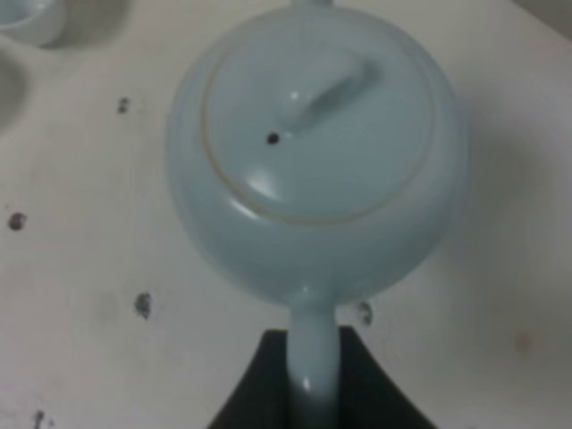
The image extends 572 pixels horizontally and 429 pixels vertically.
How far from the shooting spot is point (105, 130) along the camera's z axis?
0.298m

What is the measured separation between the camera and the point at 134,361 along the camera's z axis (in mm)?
265

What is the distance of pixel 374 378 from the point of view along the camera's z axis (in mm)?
91

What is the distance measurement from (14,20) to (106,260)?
14.8cm

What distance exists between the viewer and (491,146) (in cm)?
29.0

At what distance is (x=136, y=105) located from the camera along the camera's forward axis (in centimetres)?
30.1

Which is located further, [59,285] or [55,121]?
[55,121]

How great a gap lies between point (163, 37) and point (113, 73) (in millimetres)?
34

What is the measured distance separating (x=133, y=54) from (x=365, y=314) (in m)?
0.192

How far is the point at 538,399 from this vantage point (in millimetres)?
258

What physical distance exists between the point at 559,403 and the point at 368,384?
21.2cm

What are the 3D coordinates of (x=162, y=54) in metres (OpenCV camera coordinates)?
(-0.071, -0.091, 0.310)

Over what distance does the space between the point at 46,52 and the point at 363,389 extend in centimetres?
29.5

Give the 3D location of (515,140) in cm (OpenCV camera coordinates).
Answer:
(12.0, -4.0, 29.0)

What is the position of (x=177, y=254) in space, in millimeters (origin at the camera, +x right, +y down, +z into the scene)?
(-56, 20, 278)

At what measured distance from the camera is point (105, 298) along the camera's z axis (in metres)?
0.273

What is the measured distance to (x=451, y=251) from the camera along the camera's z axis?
0.903ft

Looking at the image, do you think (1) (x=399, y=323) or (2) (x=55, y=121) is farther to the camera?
(2) (x=55, y=121)

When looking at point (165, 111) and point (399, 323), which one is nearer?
point (399, 323)

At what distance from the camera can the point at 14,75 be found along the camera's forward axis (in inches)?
12.16

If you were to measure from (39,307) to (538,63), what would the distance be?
0.292 m
